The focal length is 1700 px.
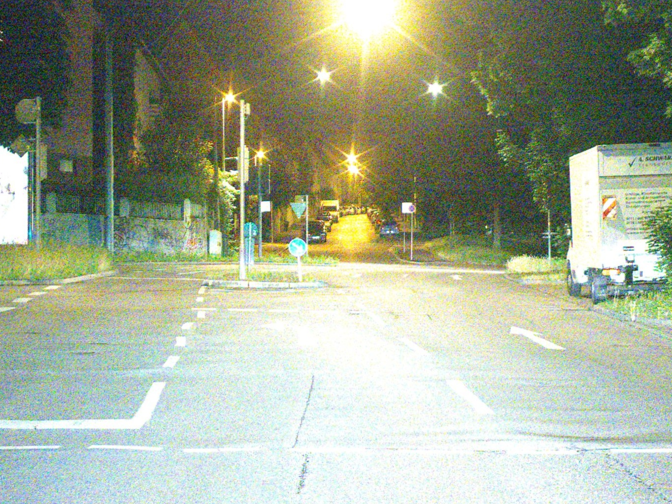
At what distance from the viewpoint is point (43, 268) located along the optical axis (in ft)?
126

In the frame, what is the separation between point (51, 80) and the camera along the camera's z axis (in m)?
50.3

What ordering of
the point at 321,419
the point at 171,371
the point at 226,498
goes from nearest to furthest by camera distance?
1. the point at 226,498
2. the point at 321,419
3. the point at 171,371

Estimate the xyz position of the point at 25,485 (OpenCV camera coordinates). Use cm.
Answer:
(-182, 136, 1000)

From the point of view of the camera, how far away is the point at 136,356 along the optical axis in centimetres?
1926

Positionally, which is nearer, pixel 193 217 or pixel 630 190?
pixel 630 190

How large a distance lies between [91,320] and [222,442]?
1369 centimetres

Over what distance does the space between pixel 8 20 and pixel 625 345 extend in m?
31.6

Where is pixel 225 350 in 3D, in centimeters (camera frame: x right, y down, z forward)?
(-132, 117, 2027)

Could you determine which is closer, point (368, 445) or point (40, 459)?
point (40, 459)

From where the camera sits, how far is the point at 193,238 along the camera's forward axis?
7261 cm

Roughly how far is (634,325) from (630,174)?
5.48 m

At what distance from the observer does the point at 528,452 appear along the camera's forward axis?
38.1ft

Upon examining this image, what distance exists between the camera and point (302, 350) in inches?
802

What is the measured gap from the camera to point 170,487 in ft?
33.1

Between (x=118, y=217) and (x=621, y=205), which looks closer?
(x=621, y=205)

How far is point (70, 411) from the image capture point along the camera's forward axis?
13891 millimetres

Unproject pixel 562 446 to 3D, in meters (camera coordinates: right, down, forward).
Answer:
(1.57, 1.34, 11.79)

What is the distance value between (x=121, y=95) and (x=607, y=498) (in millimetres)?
60763

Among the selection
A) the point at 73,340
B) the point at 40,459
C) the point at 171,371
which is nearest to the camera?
the point at 40,459

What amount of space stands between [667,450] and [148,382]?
6.18m

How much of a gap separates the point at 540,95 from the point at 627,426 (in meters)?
32.4

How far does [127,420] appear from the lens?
43.2ft
